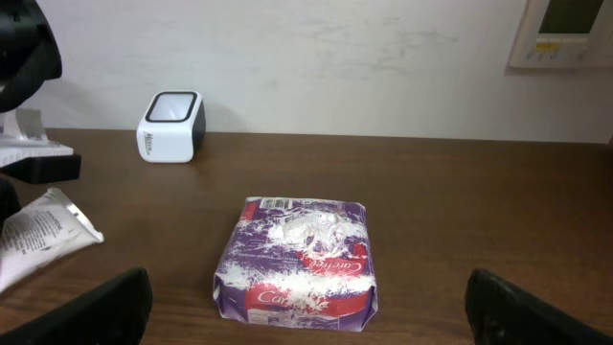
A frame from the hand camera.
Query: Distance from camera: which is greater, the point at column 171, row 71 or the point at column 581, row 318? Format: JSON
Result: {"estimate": "point at column 171, row 71"}
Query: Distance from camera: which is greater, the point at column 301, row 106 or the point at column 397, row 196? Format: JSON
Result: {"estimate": "point at column 301, row 106"}
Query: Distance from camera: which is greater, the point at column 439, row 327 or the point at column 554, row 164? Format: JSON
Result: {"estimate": "point at column 554, row 164"}
